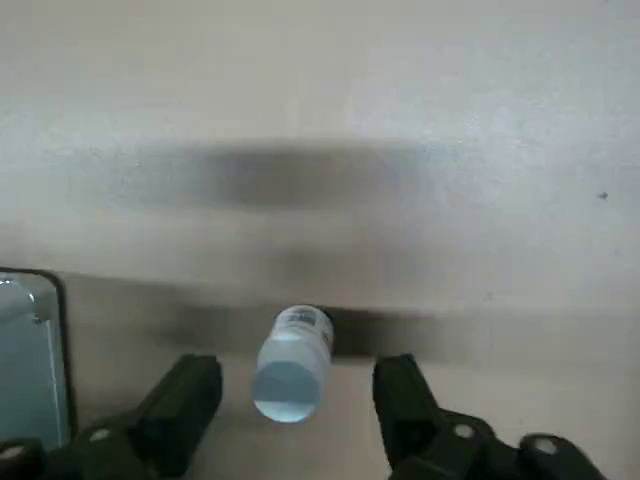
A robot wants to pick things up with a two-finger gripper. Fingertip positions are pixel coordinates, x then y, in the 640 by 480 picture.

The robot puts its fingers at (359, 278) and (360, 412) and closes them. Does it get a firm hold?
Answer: No

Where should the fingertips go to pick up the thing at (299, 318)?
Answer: [[247, 330], [352, 372]]

